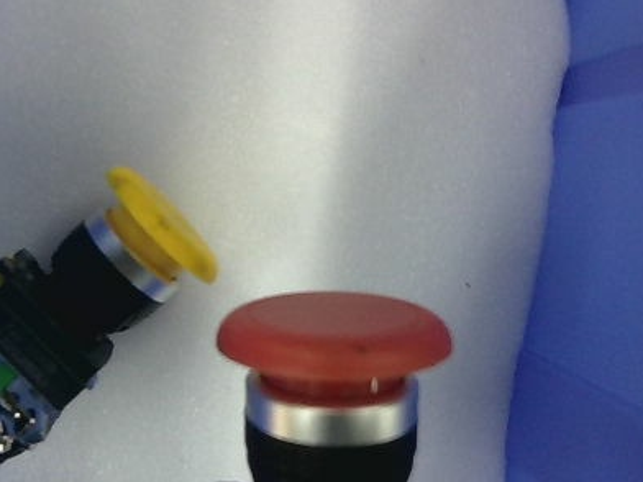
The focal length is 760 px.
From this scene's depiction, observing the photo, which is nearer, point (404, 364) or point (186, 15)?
point (404, 364)

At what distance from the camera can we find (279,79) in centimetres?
21.8

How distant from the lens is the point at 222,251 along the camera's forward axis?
219 millimetres

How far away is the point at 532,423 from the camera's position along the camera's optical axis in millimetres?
225

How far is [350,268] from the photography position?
0.738ft

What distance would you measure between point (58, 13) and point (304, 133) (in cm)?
7.5

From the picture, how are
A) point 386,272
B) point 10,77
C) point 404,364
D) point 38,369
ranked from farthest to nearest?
point 386,272
point 10,77
point 38,369
point 404,364

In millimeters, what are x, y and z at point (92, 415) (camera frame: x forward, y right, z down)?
(215, -66, 51)

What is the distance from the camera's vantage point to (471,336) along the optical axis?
0.763ft

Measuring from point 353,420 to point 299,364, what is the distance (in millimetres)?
13

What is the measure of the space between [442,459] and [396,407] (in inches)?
4.52

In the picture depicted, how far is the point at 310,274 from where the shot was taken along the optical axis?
223mm

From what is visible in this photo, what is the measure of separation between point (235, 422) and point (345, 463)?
0.104m

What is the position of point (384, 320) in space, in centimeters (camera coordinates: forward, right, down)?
(13.9, 1.1, 1.4)

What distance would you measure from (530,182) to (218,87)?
0.095 meters

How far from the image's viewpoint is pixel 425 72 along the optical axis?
22.4 cm

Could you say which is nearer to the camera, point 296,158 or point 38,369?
point 38,369

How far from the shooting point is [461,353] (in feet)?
0.763

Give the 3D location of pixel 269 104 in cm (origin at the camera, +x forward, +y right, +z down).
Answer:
(21.8, -1.5, -3.9)

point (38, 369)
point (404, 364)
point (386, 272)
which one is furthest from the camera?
point (386, 272)

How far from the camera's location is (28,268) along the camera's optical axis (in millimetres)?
192

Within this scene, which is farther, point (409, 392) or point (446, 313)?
point (446, 313)

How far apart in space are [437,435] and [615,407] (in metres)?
0.058
